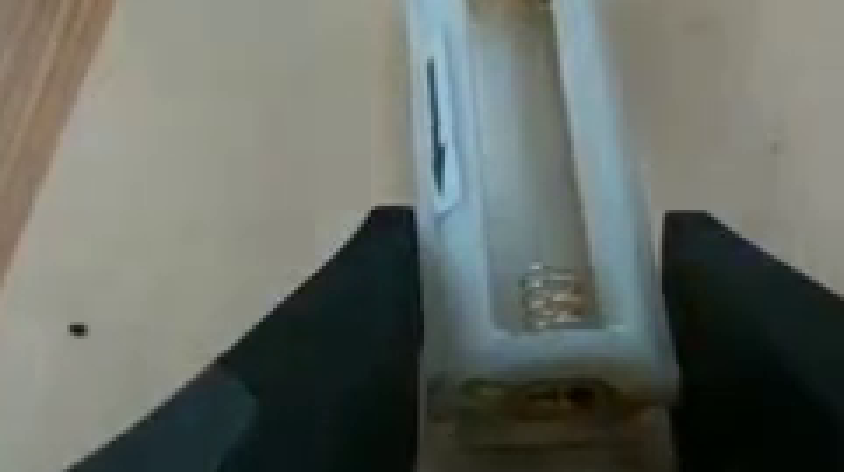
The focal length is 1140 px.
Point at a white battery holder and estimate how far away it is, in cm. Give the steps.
Position in the image: (516, 166)
Edges: (416, 170), (632, 158)
Size in the image = √((632 − 416)² + (170 − 158)²) = 216 px
Physical size ≈ 2.0 cm
Depth = focal length × physical size ÷ size in the image = 1140 × 2.0 ÷ 216 = 10.6 cm
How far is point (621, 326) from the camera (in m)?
0.09
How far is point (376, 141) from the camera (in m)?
0.12
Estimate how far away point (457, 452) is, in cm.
10.2
